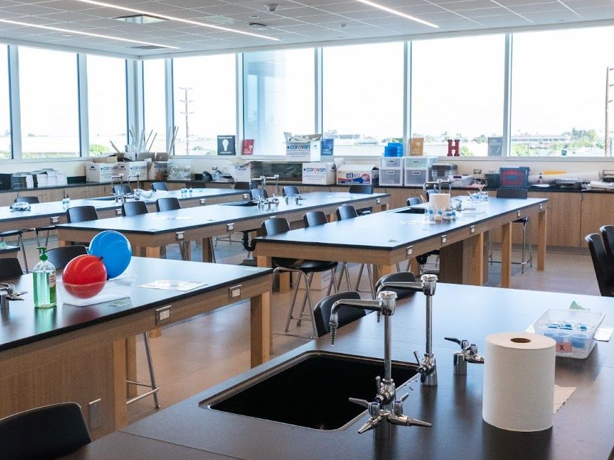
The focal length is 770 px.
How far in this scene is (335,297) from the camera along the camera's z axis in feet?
8.95

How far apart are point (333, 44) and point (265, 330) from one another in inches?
334

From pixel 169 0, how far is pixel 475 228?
13.5 feet

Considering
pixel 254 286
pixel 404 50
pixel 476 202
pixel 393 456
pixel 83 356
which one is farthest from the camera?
pixel 404 50

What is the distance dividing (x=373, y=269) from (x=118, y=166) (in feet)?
24.1

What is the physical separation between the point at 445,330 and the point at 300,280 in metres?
5.05

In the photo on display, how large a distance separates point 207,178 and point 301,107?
1907mm

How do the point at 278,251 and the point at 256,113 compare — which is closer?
the point at 278,251

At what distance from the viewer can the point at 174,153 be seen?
43.7 feet

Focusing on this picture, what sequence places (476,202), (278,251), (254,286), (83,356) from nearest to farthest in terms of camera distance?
(83,356) → (254,286) → (278,251) → (476,202)

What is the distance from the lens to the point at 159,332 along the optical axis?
5.43 meters

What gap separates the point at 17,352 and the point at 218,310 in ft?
12.8

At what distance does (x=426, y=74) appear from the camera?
37.0 ft

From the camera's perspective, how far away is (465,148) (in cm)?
1108

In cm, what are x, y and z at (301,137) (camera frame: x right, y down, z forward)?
(-9, -141, 1168)

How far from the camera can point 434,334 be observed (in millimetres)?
2542

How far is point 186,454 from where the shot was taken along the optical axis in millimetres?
1593

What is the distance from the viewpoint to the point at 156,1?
26.7 feet

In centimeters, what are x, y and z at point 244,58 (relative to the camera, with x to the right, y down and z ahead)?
(-103, -284, 1258)

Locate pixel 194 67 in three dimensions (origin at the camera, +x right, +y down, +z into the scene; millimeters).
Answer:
(-1936, -2789, 13041)

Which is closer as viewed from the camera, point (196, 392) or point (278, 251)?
point (196, 392)

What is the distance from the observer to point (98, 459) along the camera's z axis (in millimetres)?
1575

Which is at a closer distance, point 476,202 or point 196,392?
point 196,392
